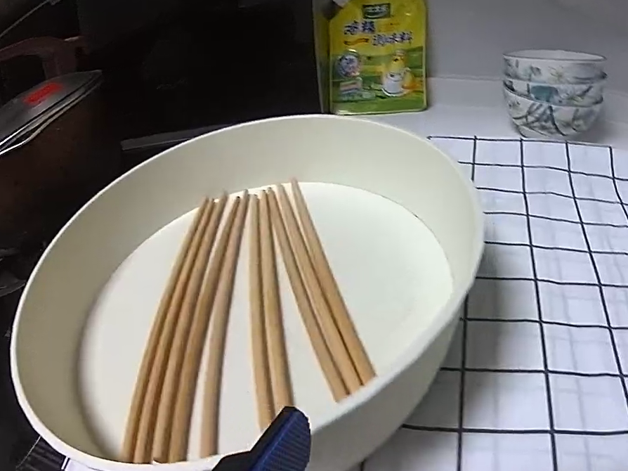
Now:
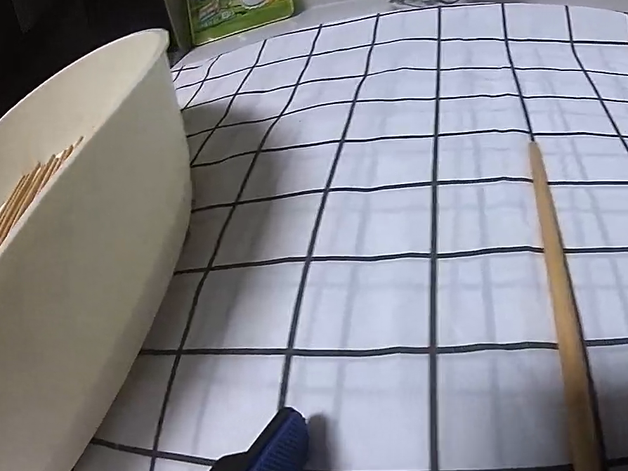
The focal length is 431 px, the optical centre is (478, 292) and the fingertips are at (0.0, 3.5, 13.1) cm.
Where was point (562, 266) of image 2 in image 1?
out of view
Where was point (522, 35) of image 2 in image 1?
[624, 175]
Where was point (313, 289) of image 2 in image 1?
[549, 340]
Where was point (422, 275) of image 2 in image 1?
[607, 337]
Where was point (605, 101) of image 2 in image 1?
out of view
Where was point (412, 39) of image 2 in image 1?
[549, 167]
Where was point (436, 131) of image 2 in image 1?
[589, 248]
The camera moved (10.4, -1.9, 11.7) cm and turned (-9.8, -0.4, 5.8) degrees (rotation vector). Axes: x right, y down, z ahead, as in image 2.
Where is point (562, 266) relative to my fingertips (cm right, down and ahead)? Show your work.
In image 1: out of view, so can't triangulate
Depth by eye ≈ 14.9 cm
Right of the camera = (x - centre x) · depth / focal length = (562 - 478) · 14.9 / 431 = 2.9 cm
Down from the camera = (y - centre y) · depth / focal length = (266 - 292) · 14.9 / 431 = -0.9 cm
Offset = (right, down, depth) - fingertips = (2.9, -0.9, 14.9) - (0.0, 3.5, 13.1) = (2.9, -4.4, 1.8) cm
Between the fingers? no
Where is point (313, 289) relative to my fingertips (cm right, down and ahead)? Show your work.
In image 1: (549, 340)
Lens distortion: small
Corrected for the turn = (549, 340) rotated by (9.8, 0.4, -5.8) degrees = (553, 259)
Shift in x = 553 - 313 = 240 px
Pixels from centre = 553 - 478 = 75 px
Depth = (focal length · move right - pixels from centre · move ahead) / shift = (431 · 10.4 - 75 · 11.7) / 240 = (4482.4 - 877.5) / 240 = 3604.9 / 240 = 15.0 cm
Right of the camera ≈ -6.0 cm
Down from the camera ≈ -0.1 cm
Offset = (right, down, depth) - fingertips = (-6.0, -0.1, 15.0) - (0.0, 3.5, 13.1) = (-6.0, -3.6, 1.9) cm
Between the fingers? no
